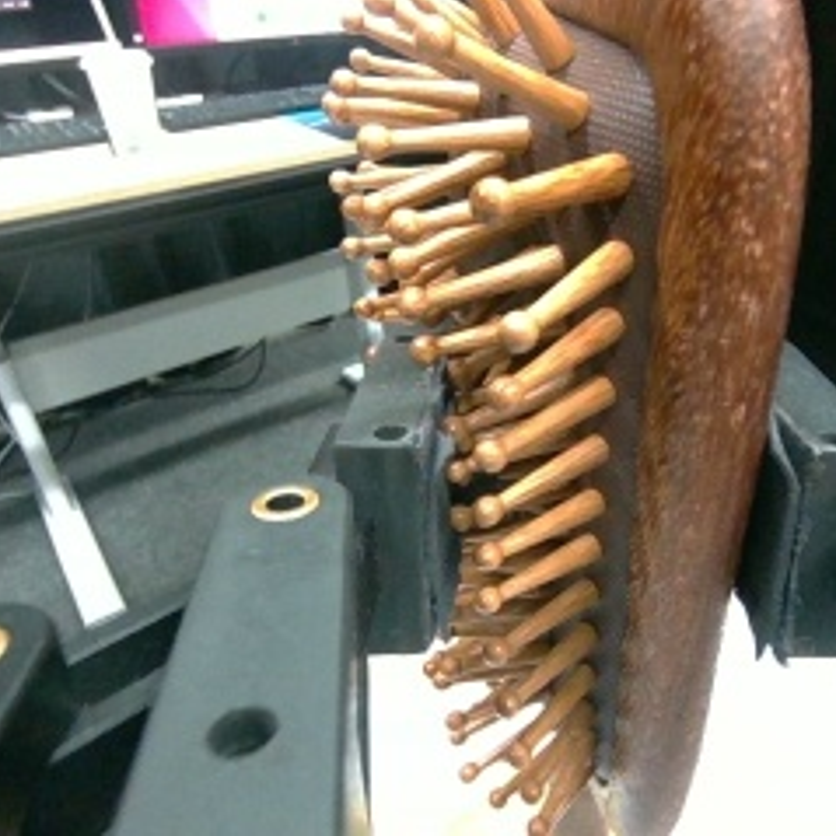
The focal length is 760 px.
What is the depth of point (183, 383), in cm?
203.4
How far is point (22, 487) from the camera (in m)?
1.663
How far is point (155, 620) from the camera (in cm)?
7.2
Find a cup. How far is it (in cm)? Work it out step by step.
Location: (117, 68)
Edges: (100, 107), (153, 88)
Size in pixels = sqrt((153 - 100)^2 + (107 - 88)^2) = 56 px
True size: about 7.5 cm
Depth = focal length * true size / size in pixels = 760 * 7.5 / 56 = 101.8 cm
